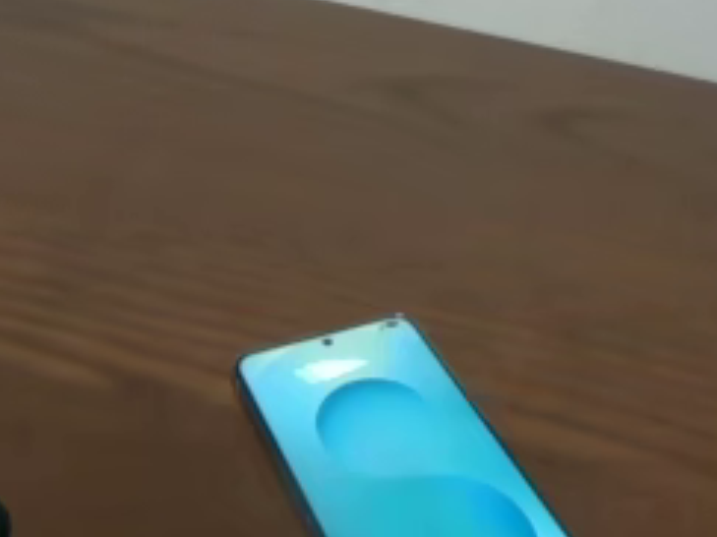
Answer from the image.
Point <562, 482> — depth? In centimeters, please.
=> 31.9 cm
closer one? point <709, 358> / point <169, 137>
=> Point <709, 358>
Looking at this photo, what's the depth of point <635, 494>? In centimeters, please.
=> 31.8 cm
how far away is point <237, 267> from the camera in this shot
In centimeters, please.
=> 38.5 cm
Camera distance of point <624, 494>? In centimeters, please.
=> 31.8 cm
